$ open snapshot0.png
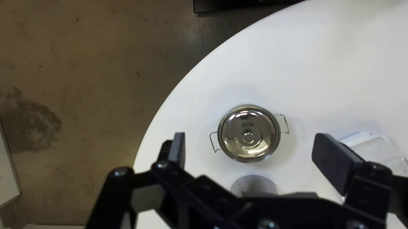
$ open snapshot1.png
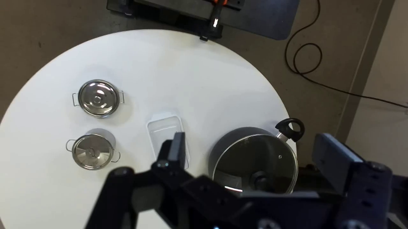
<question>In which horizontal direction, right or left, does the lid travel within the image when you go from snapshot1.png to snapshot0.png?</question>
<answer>Right</answer>
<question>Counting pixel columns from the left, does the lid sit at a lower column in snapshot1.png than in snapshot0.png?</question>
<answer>Yes</answer>
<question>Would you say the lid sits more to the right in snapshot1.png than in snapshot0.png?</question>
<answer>No</answer>
